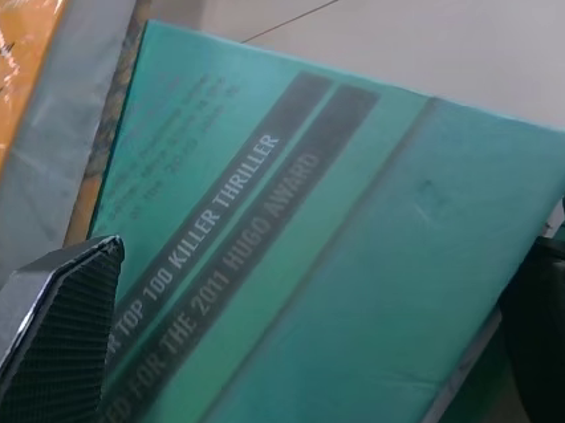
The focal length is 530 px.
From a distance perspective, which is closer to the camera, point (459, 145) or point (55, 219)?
point (459, 145)

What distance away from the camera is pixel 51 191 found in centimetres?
11.9

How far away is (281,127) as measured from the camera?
0.373 feet

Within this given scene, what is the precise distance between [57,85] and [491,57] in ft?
0.343

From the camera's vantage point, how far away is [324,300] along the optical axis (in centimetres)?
9.0

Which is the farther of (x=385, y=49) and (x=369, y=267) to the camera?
(x=385, y=49)

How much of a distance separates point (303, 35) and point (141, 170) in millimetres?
69

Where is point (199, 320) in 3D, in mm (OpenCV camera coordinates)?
(-16, 21, 99)

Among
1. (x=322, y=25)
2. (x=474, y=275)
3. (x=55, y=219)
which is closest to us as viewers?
(x=474, y=275)

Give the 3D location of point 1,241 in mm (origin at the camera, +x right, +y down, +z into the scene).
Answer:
(-58, 6, 104)

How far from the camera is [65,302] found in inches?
2.88

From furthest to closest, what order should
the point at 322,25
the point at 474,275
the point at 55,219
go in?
the point at 322,25, the point at 55,219, the point at 474,275

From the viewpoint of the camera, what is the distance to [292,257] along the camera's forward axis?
0.097 metres

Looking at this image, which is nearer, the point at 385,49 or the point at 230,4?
the point at 385,49

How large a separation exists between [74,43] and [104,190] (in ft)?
0.135

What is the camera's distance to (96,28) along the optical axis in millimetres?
144

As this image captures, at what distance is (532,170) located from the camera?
0.277 feet

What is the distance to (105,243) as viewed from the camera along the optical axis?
0.088 metres

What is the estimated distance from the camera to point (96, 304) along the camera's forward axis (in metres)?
0.083

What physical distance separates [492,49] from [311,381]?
0.089m

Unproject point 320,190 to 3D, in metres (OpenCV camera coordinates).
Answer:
(0.007, -0.004, 0.101)

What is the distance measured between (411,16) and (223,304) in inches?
3.80
